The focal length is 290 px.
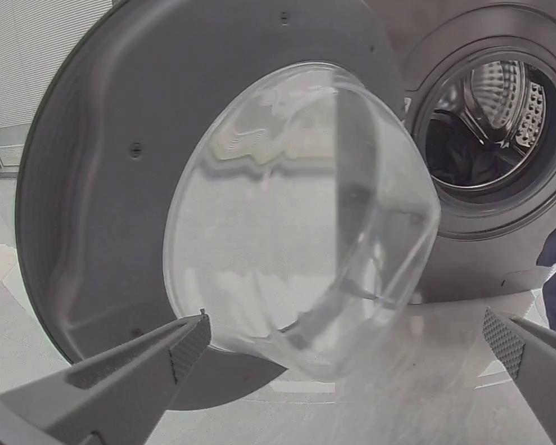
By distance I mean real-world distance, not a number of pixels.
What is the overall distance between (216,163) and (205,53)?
69 millimetres

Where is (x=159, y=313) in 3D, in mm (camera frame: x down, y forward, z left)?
(65, 204, 83)

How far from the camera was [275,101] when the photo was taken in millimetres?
197

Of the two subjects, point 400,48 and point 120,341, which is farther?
point 400,48

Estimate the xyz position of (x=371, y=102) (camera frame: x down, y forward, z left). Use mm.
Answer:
(-109, 243, -83)

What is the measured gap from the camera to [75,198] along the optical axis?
140 millimetres

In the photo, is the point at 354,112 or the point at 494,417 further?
the point at 494,417

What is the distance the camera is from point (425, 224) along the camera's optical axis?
0.314m

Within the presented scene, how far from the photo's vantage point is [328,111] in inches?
9.07

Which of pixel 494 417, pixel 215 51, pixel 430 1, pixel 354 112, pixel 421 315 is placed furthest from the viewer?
pixel 421 315

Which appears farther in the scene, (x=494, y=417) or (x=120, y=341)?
(x=494, y=417)

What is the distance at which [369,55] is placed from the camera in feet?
0.840

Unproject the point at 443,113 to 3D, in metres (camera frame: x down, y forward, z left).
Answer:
(-0.272, 0.632, -0.418)

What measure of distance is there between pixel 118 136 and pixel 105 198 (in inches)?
1.30

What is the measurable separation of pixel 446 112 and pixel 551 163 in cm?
30.6

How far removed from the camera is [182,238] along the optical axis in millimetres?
193

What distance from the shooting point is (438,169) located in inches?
24.42

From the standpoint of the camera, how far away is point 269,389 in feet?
1.987

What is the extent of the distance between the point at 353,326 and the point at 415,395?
0.376m

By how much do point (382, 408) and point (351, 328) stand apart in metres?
0.353

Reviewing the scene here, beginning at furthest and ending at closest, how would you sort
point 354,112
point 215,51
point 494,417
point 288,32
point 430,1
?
point 494,417
point 430,1
point 354,112
point 288,32
point 215,51

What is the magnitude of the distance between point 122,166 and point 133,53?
5.7 cm

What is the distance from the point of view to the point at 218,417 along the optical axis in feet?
1.854
